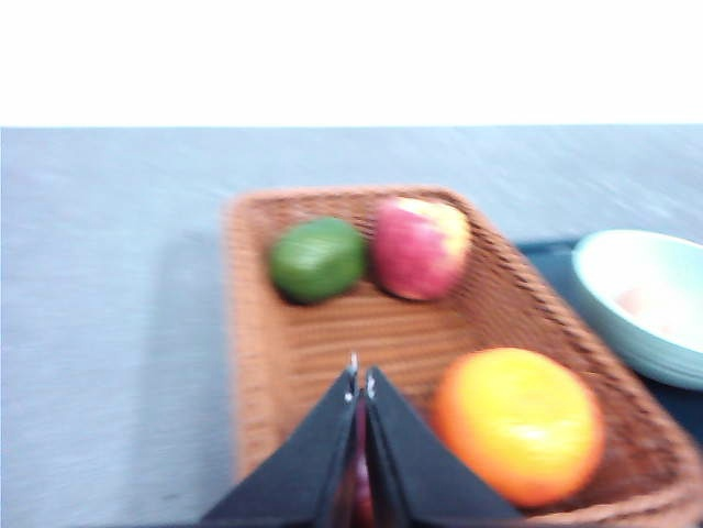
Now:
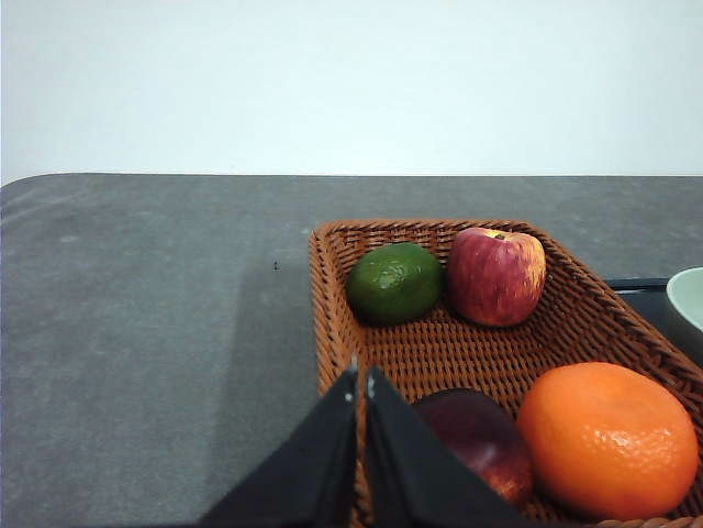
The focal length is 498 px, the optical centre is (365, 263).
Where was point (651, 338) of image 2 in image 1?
[565, 317]
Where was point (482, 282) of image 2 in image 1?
[406, 258]
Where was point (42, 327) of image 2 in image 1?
out of view
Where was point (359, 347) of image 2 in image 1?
[283, 329]
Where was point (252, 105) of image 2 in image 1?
[160, 45]
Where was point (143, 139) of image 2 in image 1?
[36, 84]
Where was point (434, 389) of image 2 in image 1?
hidden
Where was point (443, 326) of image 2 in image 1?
[366, 300]
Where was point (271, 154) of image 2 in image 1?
[186, 100]
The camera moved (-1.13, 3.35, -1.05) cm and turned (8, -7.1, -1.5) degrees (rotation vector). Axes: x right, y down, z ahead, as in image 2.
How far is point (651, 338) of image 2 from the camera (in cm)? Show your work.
Same point in image 1: (565, 317)
Lens distortion: small
With the camera's turn undone = (565, 317) rotated by (-8, 7.1, 1.5) degrees = (645, 401)
Parallax in y = 401 - 338 = 63 px
Pixels from centre = 401 - 263 = 138 px
Depth = (focal length · move down - pixels from centre · move ahead) / parallax = (498 · 3.35 - 138 · (-1.05)) / 63 = (1668.3 - (-144.9)) / 63 = 1813.2 / 63 = 28.8 cm
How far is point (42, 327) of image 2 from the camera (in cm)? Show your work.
Same point in image 1: out of view, so can't triangulate
Depth by eye ≈ 37.3 cm
